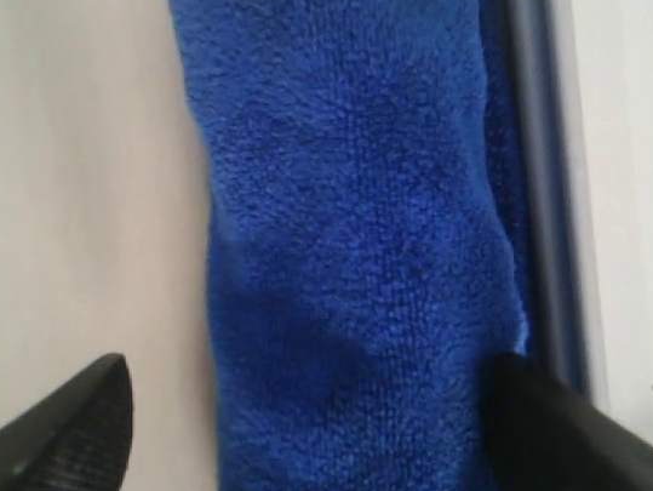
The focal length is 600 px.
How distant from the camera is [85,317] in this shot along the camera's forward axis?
0.133 metres

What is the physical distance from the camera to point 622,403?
6.52 inches

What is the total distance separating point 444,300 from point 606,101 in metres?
0.092

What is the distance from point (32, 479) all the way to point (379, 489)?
0.057 metres

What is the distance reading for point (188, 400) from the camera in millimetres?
139

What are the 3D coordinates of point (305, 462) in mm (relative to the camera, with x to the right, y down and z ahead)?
(-4, 38, 105)

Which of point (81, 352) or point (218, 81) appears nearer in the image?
point (218, 81)

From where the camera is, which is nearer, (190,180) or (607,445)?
(607,445)

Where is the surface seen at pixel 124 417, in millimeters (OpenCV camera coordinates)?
(-36, 30, 106)

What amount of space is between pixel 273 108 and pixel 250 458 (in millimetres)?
62

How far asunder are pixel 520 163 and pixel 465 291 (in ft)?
0.139

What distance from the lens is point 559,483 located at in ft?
0.295

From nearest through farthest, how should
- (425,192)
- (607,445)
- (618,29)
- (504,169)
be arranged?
(607,445) < (425,192) < (504,169) < (618,29)

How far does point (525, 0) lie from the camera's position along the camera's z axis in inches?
5.30

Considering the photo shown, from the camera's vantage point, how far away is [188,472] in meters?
0.140

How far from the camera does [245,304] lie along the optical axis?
0.354ft

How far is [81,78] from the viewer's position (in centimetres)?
13.1

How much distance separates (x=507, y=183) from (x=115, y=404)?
3.61 inches

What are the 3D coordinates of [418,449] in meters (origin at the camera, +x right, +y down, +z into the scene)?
(0.016, 0.036, 0.107)

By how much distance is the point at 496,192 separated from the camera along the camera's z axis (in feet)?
0.434

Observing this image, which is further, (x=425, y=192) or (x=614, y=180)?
(x=614, y=180)

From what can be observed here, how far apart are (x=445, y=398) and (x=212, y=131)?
0.063 m

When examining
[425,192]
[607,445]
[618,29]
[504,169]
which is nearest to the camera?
[607,445]
